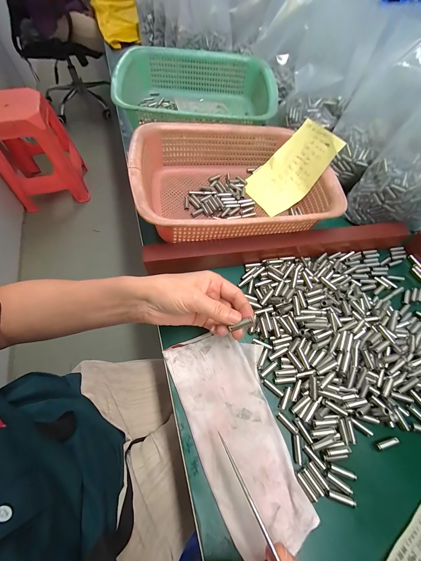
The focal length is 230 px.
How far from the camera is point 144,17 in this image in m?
0.642

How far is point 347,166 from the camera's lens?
0.413m

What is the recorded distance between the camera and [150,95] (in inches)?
20.32

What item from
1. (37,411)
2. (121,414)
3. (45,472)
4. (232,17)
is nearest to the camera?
(45,472)

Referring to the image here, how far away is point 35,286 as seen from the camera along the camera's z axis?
26.9 cm

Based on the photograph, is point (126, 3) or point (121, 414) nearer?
point (121, 414)

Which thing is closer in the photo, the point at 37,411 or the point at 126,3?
the point at 37,411

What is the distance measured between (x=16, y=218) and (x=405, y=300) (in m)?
1.810

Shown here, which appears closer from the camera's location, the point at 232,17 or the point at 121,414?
the point at 121,414

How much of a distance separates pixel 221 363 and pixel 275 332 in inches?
3.03

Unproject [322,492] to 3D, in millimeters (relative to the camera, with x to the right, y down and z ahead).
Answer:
(104, 198, 216)

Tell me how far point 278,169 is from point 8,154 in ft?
4.966

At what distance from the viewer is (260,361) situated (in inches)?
10.77

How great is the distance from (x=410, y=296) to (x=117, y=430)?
0.491m

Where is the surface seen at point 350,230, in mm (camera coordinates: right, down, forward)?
(209, -75, 345)

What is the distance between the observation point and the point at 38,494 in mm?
193

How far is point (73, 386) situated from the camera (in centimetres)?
37.3

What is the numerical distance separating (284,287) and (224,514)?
0.244 metres

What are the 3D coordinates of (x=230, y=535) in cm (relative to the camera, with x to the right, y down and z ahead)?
(1.7, 22.3, 20.2)

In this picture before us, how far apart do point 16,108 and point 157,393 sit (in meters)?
1.353

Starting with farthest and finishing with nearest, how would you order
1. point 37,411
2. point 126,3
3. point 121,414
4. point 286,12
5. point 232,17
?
point 126,3, point 232,17, point 286,12, point 121,414, point 37,411

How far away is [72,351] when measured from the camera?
1.566 feet

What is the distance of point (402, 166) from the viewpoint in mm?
336
